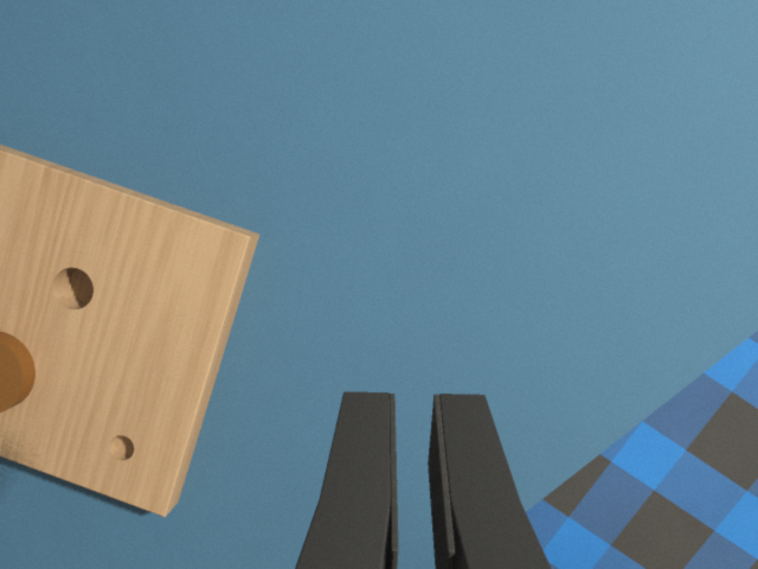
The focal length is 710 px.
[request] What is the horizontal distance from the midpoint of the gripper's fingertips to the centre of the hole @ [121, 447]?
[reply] 12.5 cm
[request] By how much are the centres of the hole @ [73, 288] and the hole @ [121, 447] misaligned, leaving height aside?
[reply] 5.9 cm
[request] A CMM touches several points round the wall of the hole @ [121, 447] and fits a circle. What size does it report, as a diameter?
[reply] 0.9 cm
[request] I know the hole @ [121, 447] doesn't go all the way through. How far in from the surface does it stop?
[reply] 0.5 cm
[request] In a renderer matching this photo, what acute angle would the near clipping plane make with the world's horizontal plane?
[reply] 10 deg
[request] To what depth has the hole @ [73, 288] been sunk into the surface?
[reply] 1.2 cm
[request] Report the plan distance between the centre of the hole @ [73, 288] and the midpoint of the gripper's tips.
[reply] 12.5 cm
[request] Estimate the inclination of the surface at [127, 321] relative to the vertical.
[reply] 90 deg
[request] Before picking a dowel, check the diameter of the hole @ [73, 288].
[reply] 1.5 cm
